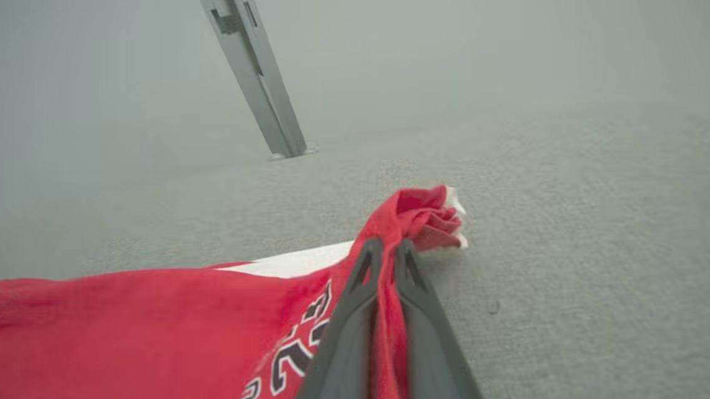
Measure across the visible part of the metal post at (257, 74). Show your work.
Actual size ≈ 8.1 cm
Endpoints: (238, 83), (278, 66)
Apparent size = √((278 − 238)² + (83 − 66)²) = 43 px
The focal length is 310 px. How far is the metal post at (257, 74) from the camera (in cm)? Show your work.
Distance = focal length × actual size / apparent size = 310 × 8.1 / 43 = 58.4 cm
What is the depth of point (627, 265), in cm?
16.4
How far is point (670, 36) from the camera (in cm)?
54.0
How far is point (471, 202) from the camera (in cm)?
22.0
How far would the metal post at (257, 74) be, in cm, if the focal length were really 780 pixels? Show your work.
Distance = focal length × actual size / apparent size = 780 × 8.1 / 43 = 146.9 cm
